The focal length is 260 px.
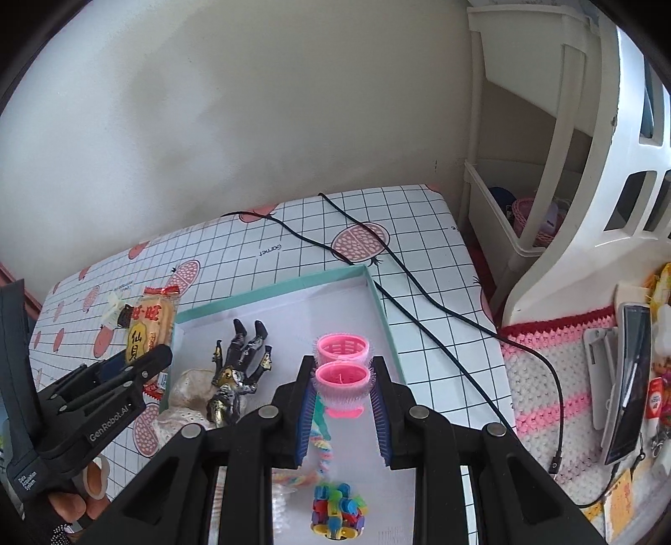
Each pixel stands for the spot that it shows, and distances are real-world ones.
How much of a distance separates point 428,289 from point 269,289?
0.16 m

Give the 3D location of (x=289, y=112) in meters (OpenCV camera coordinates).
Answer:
(-0.078, -0.280, 0.318)

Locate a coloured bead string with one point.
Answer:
(336, 507)

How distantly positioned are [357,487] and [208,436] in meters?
0.16

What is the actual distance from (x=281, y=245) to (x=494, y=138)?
1.236ft

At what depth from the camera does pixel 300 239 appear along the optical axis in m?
0.32

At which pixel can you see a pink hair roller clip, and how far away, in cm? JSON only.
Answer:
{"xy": [343, 377], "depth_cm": 10.8}

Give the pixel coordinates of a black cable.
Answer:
(424, 295)

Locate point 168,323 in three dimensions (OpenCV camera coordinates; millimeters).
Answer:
(-146, 24, 183)

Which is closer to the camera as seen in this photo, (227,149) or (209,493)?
(209,493)

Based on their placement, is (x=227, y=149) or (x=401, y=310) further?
(x=227, y=149)

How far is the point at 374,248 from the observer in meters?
0.29

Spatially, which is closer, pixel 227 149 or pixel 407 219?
pixel 407 219

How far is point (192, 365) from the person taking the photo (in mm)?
244

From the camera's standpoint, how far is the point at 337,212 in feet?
1.11

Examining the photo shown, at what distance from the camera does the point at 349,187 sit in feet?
1.43

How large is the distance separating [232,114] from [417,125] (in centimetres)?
29.3

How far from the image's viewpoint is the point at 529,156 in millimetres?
314

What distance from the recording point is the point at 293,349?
23.8 centimetres

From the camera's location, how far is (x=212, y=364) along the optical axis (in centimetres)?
24.1
